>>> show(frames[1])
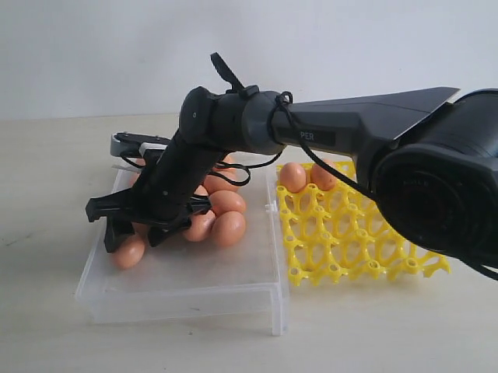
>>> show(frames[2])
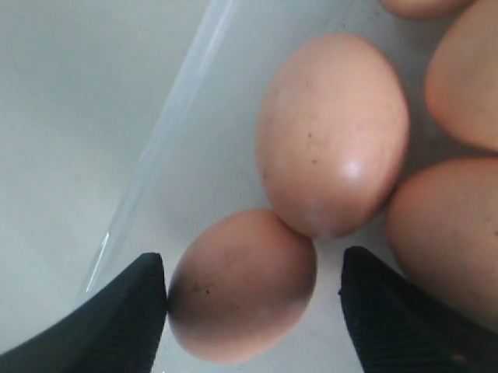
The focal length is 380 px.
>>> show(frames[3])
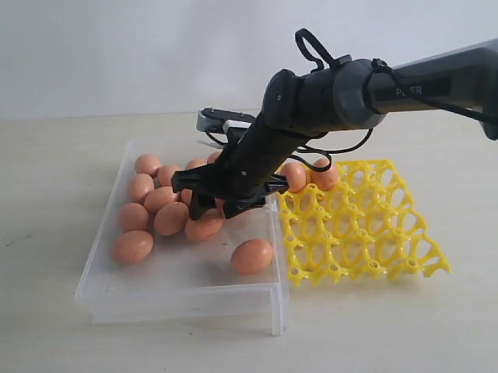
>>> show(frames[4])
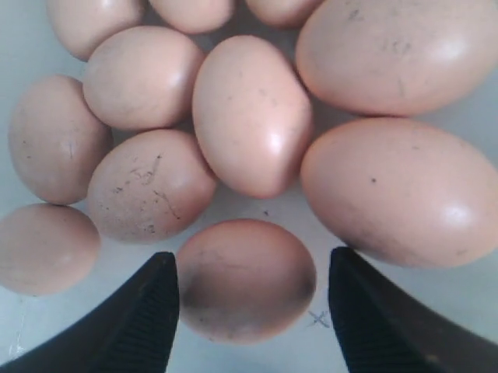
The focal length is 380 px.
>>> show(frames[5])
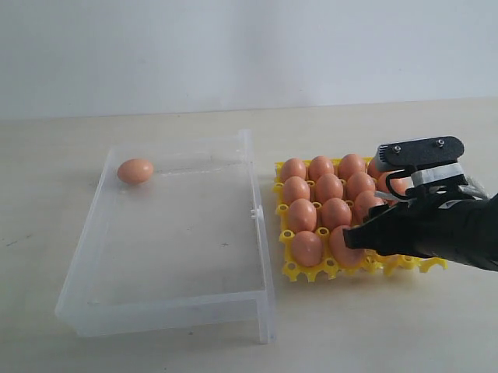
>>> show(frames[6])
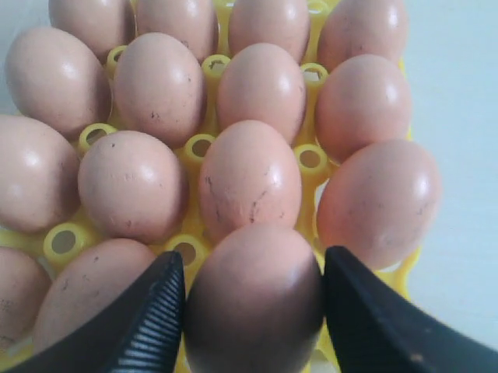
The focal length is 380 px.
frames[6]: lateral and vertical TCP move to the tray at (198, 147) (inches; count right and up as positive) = (-0.9, +0.9)
